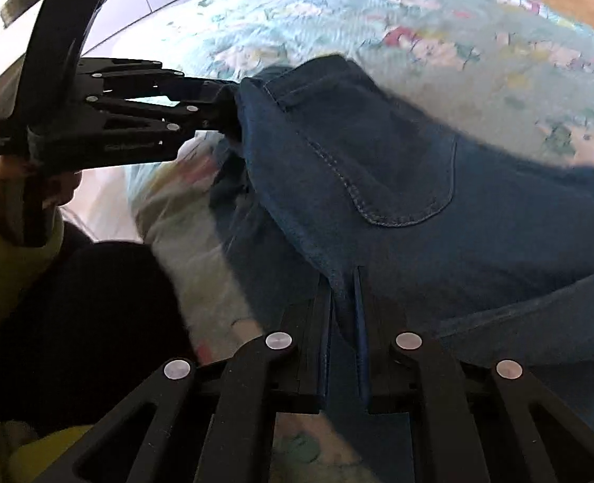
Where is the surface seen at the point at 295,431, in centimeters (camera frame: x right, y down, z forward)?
(-0.4, 9.9, 15.0)

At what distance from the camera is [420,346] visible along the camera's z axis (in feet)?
0.24

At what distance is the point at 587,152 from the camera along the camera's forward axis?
0.587 feet

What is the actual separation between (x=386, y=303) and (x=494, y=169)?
138mm

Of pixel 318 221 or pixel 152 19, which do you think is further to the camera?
pixel 152 19

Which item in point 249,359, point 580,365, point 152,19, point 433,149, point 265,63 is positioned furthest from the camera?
point 152,19

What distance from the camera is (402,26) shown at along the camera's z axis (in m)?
0.33

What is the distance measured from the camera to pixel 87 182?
3.882ft

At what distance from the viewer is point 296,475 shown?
136mm

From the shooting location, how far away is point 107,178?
1.16m

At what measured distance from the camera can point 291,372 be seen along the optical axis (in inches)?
2.95

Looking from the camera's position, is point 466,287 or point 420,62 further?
point 420,62

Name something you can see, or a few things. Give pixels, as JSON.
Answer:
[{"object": "denim jeans", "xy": [391, 190]}]

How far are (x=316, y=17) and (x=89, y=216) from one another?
1.09 metres

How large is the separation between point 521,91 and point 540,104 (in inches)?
0.93

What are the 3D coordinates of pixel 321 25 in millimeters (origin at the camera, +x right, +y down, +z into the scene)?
(26, -288, 368)

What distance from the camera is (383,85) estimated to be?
0.892 ft

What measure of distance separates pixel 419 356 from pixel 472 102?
25.5 cm
